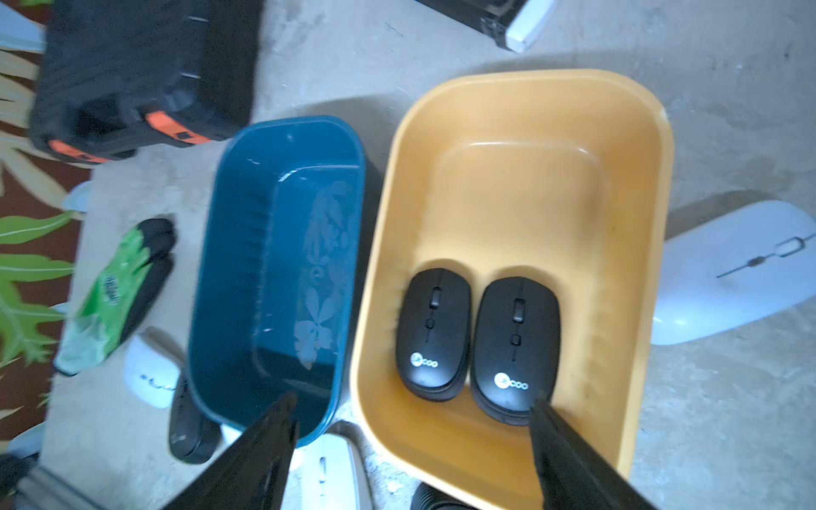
**Horizontally, relative to the blue bin seen at (279, 259), is the yellow bin seen at (528, 177) left or right in the picture?**
right

**Which direction on screen, down or up, brings the blue bin seen at (279, 259) to the yellow bin seen at (528, 177)?**
up

**Toward the blue bin seen at (279, 259): must the black mouse seen at (434, 314) shift left or right in the frame?**
left

**Does the matte white mouse seen at (332, 475) have to be pushed rightward to align with the gripper, assuming the gripper remains in place?**
yep

**Which vertical direction in the image is the black mouse seen at (434, 314) from the matte white mouse seen at (332, 475)? Answer up or down.**
up

